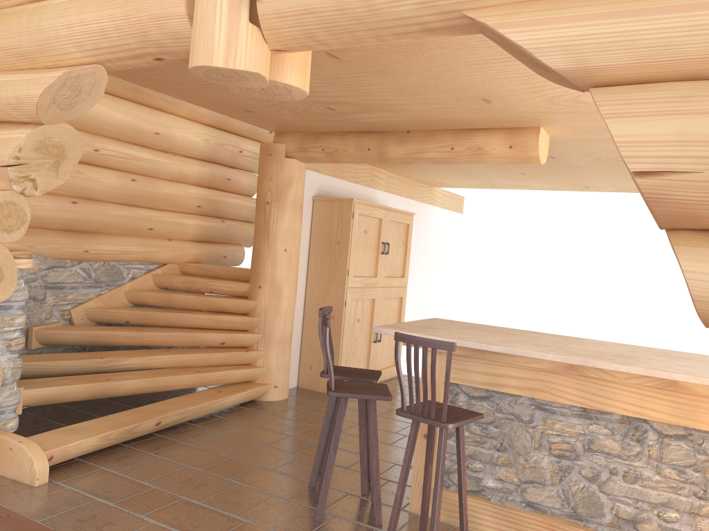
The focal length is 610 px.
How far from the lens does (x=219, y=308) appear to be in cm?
698

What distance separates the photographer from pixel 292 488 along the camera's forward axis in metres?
4.50

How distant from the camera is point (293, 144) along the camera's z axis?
682 centimetres

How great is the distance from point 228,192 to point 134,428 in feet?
13.1

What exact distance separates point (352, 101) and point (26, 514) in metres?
3.82

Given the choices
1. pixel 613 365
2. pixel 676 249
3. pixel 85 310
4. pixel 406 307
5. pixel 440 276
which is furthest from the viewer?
pixel 440 276

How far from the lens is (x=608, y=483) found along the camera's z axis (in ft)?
12.1

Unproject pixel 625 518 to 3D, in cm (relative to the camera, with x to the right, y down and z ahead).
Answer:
(161, 151, 365)

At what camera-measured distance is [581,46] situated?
2225mm

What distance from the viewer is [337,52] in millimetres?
3956

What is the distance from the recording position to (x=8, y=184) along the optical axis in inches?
161

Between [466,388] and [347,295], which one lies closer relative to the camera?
[466,388]

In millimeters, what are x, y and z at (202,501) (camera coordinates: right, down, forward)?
(-1025, 1595, 4142)

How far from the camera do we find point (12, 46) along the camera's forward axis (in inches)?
152

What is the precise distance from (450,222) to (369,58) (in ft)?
26.9

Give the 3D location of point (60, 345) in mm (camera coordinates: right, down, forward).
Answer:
(-2891, 787, 6040)

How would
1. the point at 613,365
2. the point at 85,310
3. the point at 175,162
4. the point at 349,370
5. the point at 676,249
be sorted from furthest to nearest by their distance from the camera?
the point at 175,162 > the point at 85,310 > the point at 349,370 > the point at 613,365 > the point at 676,249

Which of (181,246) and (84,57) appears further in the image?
(181,246)

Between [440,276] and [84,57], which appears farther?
[440,276]

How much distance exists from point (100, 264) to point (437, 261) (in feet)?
21.6

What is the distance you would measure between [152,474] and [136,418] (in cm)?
81

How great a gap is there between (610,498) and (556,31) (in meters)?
2.83

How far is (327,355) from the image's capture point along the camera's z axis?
3.95 meters
